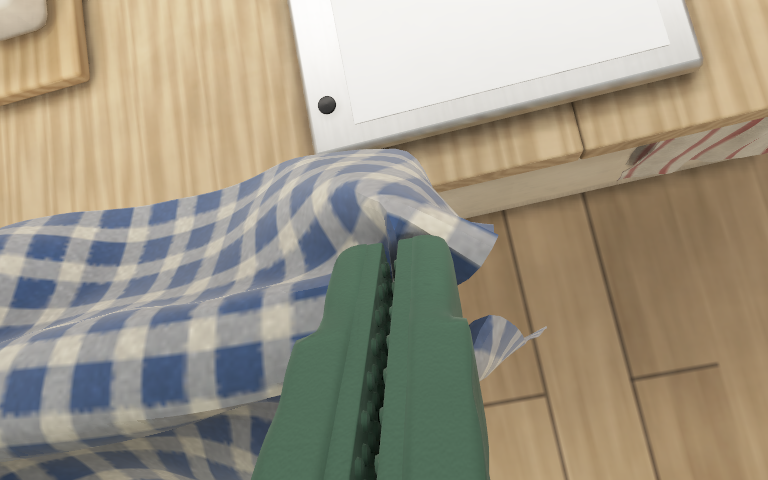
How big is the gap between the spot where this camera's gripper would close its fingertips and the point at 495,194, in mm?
1041

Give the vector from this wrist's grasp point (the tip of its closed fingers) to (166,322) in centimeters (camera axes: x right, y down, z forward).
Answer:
(-6.1, 2.0, 0.3)

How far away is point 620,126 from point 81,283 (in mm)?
413

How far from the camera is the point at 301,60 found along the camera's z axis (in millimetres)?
505

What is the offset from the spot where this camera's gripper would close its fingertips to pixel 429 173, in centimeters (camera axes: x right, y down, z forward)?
(3.4, -5.8, 34.5)

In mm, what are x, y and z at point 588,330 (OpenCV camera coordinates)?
(448, 198, 1263)

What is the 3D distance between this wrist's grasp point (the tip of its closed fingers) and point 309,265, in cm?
2.8

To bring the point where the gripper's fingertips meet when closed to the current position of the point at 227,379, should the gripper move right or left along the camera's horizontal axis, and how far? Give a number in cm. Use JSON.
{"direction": "left", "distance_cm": 4.3}

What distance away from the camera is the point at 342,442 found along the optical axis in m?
0.076

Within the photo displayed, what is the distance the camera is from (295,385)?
3.45 inches

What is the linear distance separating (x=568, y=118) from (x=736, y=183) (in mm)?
991

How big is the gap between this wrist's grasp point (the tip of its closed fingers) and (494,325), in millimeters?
31

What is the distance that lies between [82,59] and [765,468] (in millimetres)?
1380

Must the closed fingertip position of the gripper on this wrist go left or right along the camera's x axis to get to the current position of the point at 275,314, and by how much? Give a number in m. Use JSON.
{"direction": "left", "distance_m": 0.032}

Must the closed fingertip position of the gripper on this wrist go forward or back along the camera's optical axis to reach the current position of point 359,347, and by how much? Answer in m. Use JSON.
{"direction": "back", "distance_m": 0.053}

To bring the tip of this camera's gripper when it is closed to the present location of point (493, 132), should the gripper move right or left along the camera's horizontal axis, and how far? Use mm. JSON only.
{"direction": "right", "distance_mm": 88}

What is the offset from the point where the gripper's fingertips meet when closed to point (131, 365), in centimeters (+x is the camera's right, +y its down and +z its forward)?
(-6.9, 3.1, 0.0)

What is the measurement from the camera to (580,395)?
1246 millimetres

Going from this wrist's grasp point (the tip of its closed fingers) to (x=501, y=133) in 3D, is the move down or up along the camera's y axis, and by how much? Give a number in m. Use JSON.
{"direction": "up", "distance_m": 0.091}

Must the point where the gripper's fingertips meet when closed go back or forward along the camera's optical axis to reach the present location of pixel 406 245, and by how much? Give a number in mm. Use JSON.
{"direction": "back", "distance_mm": 25}
